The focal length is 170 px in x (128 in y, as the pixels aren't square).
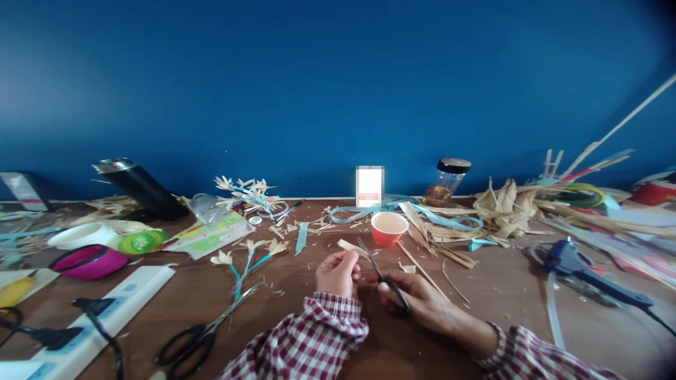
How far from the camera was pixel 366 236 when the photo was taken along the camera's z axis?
1.313 feet

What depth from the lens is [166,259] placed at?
0.353 metres

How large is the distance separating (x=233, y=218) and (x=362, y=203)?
1.190 ft

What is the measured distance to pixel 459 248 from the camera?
369 mm

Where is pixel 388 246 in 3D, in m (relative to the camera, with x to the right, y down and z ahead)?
(0.107, 0.166, 0.372)

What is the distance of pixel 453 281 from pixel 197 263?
0.507 metres

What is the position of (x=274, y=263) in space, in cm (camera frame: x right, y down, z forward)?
(-13.9, 19.9, 34.4)

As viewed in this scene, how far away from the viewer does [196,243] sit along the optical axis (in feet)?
1.246

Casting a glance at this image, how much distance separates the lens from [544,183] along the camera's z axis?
0.459 m

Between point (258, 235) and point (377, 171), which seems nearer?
point (258, 235)

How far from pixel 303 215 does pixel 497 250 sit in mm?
474

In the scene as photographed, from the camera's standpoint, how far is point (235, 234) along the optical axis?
0.400 m

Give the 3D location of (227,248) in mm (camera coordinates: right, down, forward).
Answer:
(-257, 170, 374)

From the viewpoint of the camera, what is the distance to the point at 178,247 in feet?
1.218

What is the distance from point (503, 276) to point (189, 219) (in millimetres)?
757

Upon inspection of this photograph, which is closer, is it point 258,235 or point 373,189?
point 258,235

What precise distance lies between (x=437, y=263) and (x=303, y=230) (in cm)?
30.9

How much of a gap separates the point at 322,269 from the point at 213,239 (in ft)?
0.969

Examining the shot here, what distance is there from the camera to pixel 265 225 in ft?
1.460

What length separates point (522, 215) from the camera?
1.249 feet
